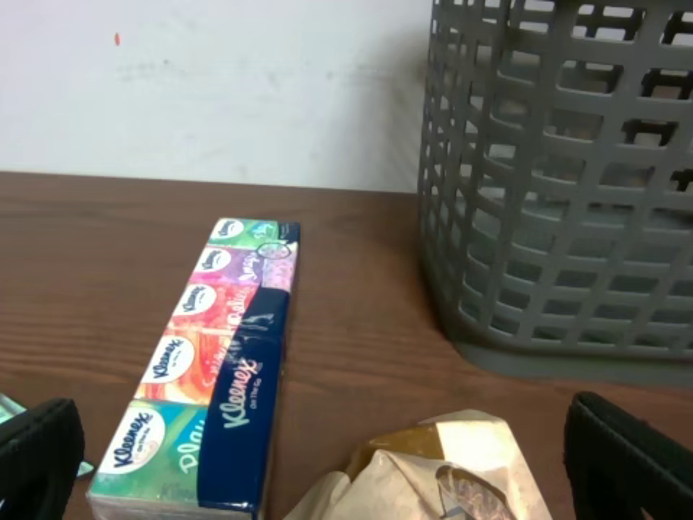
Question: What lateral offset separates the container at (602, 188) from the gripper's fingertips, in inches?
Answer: It's 6.1 inches right.

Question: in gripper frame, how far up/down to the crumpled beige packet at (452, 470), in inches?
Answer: Go 4.4 inches down.

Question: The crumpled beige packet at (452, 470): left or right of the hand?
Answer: Should be right.

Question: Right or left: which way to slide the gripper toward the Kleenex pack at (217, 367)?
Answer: The Kleenex pack at (217, 367)? left.

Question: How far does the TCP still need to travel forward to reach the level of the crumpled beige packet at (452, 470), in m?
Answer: 0.083 metres ahead.

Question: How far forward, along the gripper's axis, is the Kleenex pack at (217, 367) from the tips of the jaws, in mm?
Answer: That'd be 136 millimetres.

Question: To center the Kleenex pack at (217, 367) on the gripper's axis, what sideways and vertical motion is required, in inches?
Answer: It's 1.9 inches left and 3.7 inches down in the gripper's frame.

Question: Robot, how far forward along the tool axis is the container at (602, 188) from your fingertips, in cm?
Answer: 16.3 centimetres from the fingertips.

